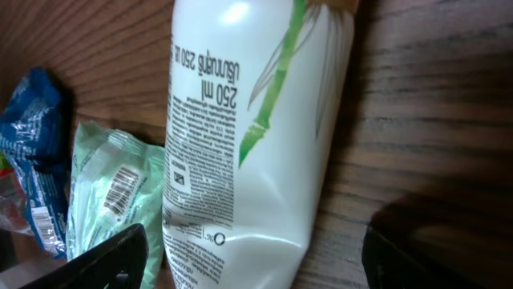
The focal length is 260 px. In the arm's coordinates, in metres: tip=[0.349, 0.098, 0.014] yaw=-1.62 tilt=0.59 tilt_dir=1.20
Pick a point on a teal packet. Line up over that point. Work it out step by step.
Teal packet: pixel (118, 164)
Going straight down, the gripper lands at: (253, 238)
Error right in the image ≈ -0.091 m
Error up in the image ≈ 0.011 m
Image right, in the arm's axes = (cos(yaw), sin(yaw)) = (cos(-1.62), sin(-1.62)) = (-0.049, -0.999)
Image up, in the arm's axes = (-sin(yaw), cos(yaw)) = (0.999, -0.049)
Move = error right * image right + error up * image up = -0.091 * (-0.049, -0.999) + 0.011 * (0.999, -0.049) = (0.015, 0.090) m
Target = tip + move = (0.349, 0.098) + (0.015, 0.090) = (0.364, 0.188) m
Length of the move = sqrt(0.015^2 + 0.090^2) = 0.091 m
Lined up already (within 0.02 m)? 0.091 >= 0.02, so no
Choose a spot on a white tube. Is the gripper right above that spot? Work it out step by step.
White tube: pixel (260, 49)
Going straight down, the gripper lands at: (253, 238)
Error right in the image ≈ 0.011 m
Error up in the image ≈ 0.064 m
Image right, in the arm's axes = (cos(yaw), sin(yaw)) = (cos(-1.62), sin(-1.62)) = (-0.049, -0.999)
Image up, in the arm's axes = (-sin(yaw), cos(yaw)) = (0.999, -0.049)
Move = error right * image right + error up * image up = 0.011 * (-0.049, -0.999) + 0.064 * (0.999, -0.049) = (0.063, -0.014) m
Target = tip + move = (0.349, 0.098) + (0.063, -0.014) = (0.412, 0.084) m
Length of the move = sqrt(0.063^2 + (-0.014)^2) = 0.065 m
Lined up (within 0.02 m)? 0.065 >= 0.02, so no
